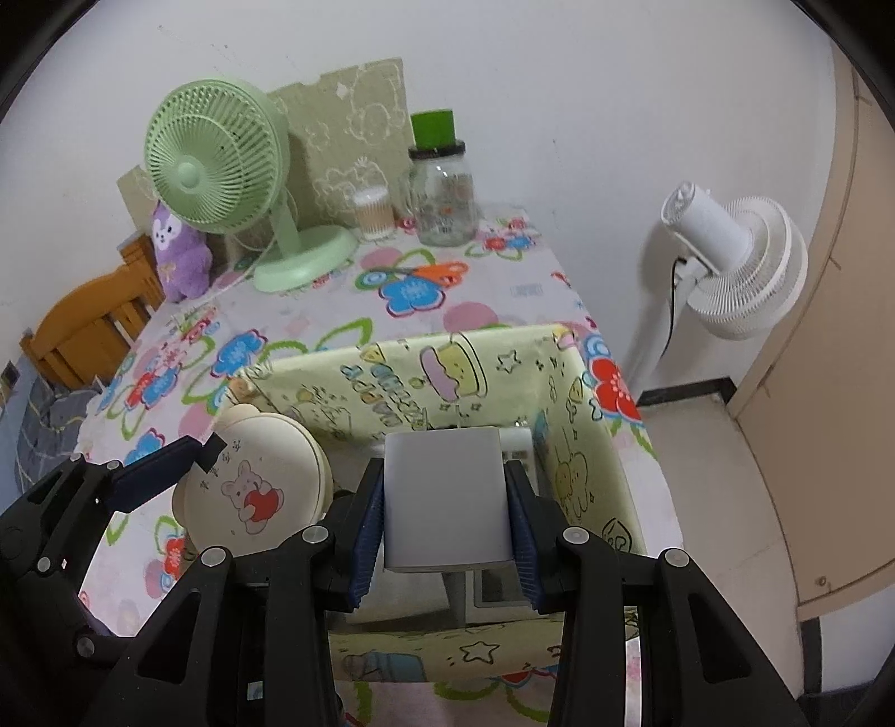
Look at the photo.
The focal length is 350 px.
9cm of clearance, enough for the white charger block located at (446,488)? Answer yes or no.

yes

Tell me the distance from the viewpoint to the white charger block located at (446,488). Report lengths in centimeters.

10cm

